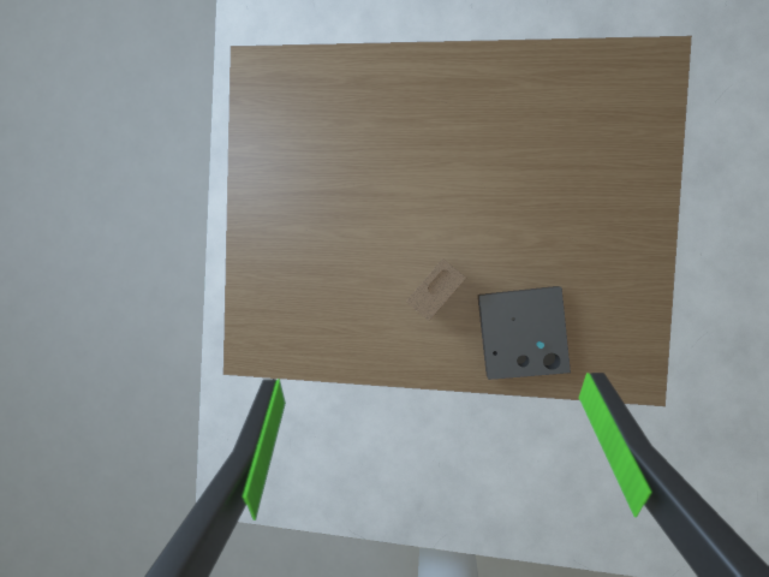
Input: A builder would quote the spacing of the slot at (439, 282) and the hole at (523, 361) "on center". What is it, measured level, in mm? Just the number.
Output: 134
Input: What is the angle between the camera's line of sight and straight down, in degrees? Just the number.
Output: 7
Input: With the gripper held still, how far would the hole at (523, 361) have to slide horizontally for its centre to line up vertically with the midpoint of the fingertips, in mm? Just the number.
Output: 123
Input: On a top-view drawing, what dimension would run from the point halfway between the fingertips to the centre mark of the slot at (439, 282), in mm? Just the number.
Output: 26
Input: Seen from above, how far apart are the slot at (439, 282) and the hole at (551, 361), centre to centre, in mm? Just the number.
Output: 159
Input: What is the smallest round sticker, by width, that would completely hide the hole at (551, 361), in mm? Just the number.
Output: 20
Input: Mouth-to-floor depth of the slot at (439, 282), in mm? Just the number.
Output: 5
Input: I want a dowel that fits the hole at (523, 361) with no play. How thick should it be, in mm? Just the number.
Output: 14
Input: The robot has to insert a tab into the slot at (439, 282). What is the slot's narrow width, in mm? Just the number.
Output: 14
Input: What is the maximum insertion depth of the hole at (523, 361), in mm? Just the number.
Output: 19
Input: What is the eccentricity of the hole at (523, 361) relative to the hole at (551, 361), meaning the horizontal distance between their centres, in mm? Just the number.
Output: 32
